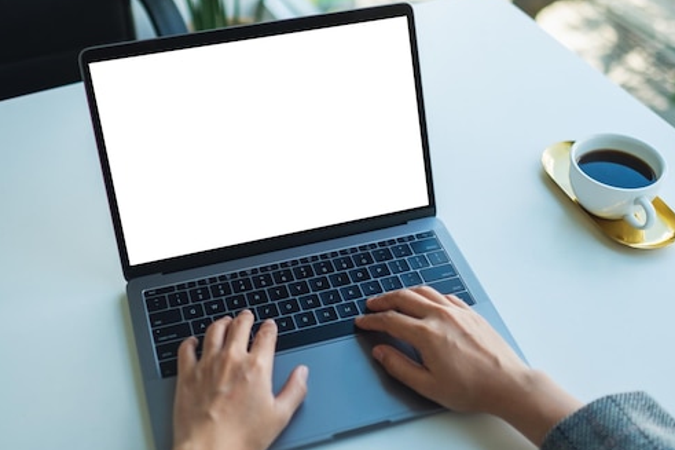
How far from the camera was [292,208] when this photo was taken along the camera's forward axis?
78 cm

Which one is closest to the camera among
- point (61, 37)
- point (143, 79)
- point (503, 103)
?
point (143, 79)

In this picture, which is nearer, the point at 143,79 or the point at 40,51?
the point at 143,79

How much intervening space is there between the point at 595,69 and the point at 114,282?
0.78 meters

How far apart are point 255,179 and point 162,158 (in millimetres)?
100

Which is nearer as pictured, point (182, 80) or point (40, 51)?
point (182, 80)

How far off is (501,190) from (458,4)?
1.56 feet

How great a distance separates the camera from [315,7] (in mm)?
2186

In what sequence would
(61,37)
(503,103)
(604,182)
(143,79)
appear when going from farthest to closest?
(61,37) → (503,103) → (604,182) → (143,79)

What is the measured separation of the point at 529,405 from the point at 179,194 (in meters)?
0.41

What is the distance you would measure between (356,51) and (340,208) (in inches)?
6.9

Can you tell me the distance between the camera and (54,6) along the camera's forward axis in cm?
122

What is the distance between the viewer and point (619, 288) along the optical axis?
2.55 feet

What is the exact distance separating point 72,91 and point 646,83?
127 cm

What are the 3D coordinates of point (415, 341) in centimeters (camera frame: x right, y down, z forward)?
(8, 11, 67)

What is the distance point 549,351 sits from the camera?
71cm

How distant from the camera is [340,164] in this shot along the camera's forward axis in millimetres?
788

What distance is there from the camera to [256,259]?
777 millimetres

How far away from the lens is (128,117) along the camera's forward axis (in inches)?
28.4

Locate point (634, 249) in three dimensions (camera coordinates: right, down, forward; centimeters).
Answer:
(35, 3, 82)

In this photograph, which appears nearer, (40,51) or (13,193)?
(13,193)

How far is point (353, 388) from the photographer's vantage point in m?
0.66

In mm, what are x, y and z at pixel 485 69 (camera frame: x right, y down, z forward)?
(230, -240, 1091)
